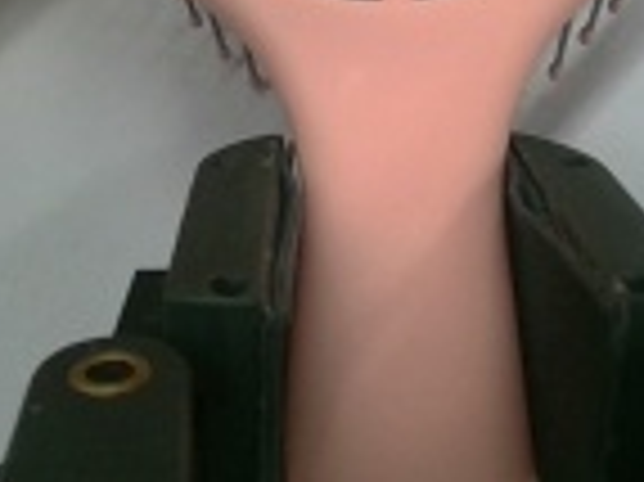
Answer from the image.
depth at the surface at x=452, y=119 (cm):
9
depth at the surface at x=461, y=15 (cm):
9
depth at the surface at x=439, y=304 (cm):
8
